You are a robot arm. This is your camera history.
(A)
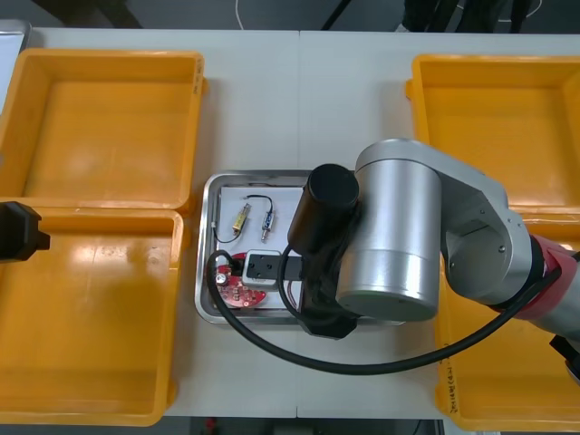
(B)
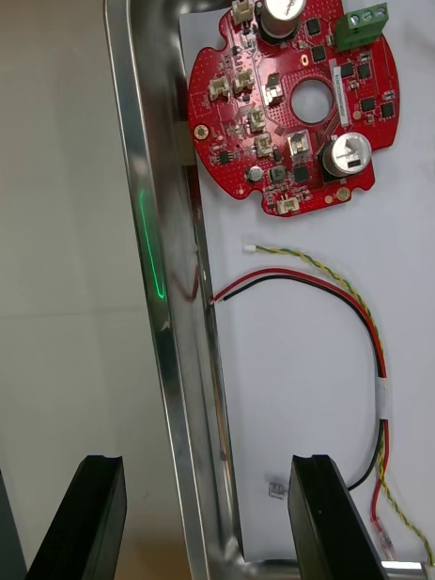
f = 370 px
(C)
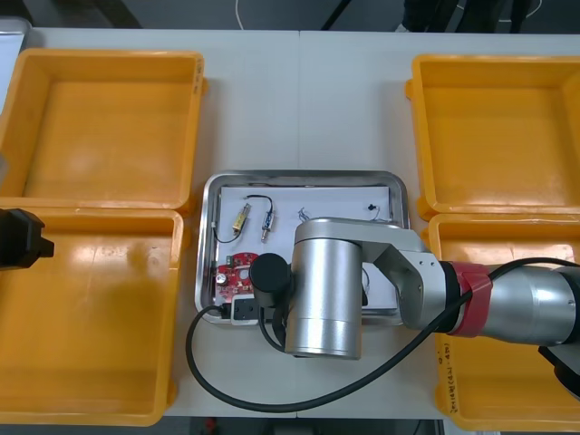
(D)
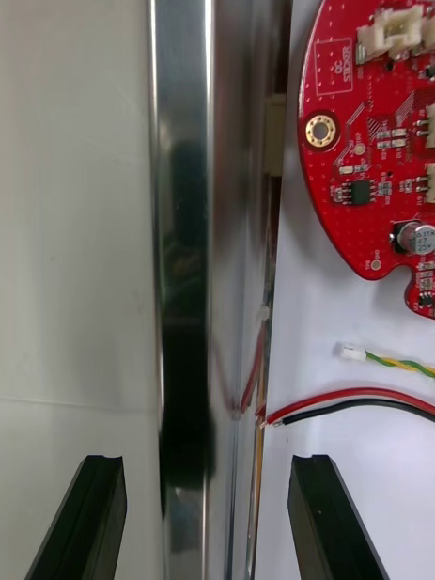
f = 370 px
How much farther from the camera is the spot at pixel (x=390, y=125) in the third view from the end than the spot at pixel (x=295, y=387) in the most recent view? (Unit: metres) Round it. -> 0.05 metres
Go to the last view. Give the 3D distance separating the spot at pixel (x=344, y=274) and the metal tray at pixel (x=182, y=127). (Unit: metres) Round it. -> about 0.06 metres
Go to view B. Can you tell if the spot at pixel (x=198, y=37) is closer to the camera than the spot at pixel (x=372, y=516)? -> yes
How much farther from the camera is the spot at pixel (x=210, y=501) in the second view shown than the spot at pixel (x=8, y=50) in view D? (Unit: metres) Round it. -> 0.11 metres
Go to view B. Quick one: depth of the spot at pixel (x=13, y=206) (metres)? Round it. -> about 0.20 metres
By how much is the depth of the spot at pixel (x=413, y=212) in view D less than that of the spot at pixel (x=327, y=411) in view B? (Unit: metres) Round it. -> 0.12 metres
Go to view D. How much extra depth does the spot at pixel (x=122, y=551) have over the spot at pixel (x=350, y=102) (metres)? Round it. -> about 0.07 metres
